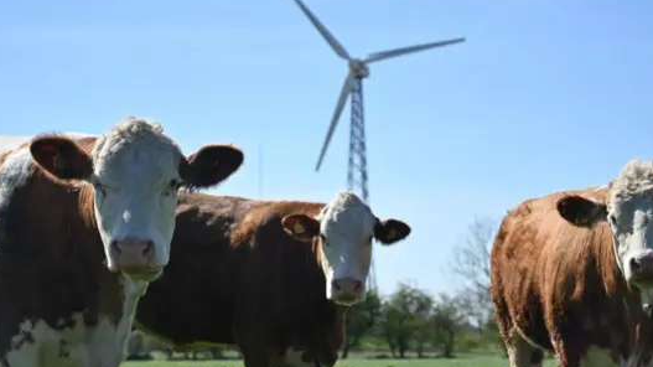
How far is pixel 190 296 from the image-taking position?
14.2 metres

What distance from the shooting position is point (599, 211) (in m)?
10.7

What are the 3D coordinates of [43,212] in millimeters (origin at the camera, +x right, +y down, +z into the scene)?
(-1944, 201, 8234)

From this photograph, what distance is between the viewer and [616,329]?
10354 mm

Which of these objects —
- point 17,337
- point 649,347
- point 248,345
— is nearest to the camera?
point 17,337

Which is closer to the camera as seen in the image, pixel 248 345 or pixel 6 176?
pixel 6 176

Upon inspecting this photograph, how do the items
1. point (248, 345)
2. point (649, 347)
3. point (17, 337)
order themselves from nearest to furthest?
point (17, 337)
point (649, 347)
point (248, 345)

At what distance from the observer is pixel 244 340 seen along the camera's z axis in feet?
44.4

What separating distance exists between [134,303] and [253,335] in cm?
528

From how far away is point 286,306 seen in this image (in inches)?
538

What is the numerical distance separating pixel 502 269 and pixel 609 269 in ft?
11.2

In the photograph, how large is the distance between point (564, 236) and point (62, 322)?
5.44 metres

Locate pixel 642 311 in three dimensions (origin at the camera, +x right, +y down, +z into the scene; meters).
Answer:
(2.73, 1.11, 10.25)

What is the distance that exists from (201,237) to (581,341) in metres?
5.56

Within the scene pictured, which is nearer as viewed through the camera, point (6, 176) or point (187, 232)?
point (6, 176)

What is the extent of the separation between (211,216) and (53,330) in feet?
22.8

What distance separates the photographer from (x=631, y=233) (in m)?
9.94

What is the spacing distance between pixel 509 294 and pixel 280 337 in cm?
263

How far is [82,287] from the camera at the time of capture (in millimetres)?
8038

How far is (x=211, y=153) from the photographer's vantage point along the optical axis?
27.5ft

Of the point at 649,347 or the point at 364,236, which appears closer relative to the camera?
the point at 649,347

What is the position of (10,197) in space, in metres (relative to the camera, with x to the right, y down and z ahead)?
(-2.19, 0.10, 8.30)

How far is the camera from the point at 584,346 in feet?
34.5
